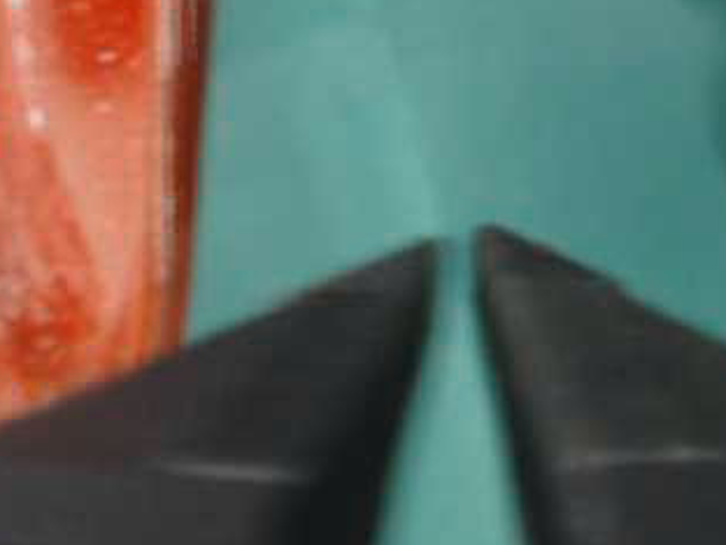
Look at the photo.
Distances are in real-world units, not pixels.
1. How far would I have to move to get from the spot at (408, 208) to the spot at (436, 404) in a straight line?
Straight line: 6.4 centimeters.
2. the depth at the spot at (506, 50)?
Approximately 47.8 centimeters.
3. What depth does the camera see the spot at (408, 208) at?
Roughly 47.5 centimeters.
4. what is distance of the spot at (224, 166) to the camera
Somewhere near 50.4 centimeters.
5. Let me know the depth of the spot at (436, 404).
Roughly 45.3 centimeters.
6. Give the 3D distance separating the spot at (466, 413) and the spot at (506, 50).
About 11.7 centimeters, straight-line.
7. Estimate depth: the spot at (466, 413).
Looks like 44.9 centimeters.
